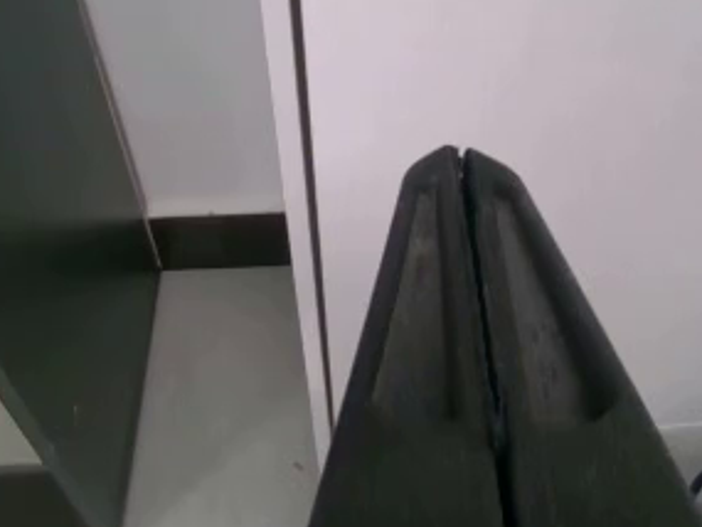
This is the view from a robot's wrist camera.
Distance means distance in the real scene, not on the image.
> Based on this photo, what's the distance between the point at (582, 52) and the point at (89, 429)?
~49.7 centimeters
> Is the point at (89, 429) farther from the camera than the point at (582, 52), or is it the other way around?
The point at (89, 429)
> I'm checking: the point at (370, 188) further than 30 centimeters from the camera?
Yep
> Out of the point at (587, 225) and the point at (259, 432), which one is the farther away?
The point at (259, 432)
